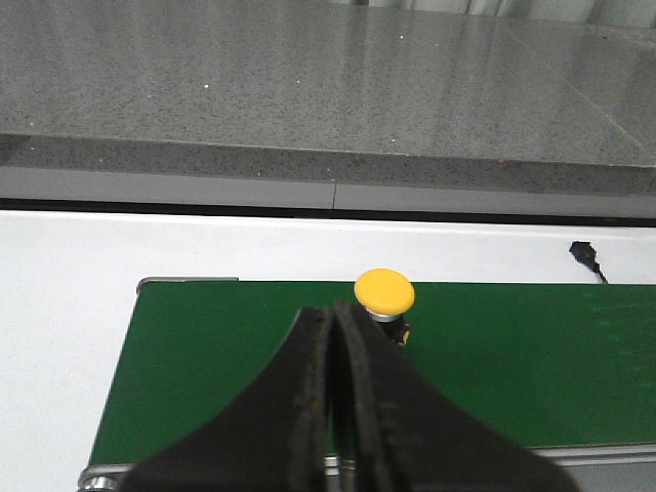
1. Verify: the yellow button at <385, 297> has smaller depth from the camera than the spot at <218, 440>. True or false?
False
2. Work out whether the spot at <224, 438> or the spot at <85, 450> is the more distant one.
spot at <85, 450>
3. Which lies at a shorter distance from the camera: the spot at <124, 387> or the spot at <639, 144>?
spot at <124, 387>
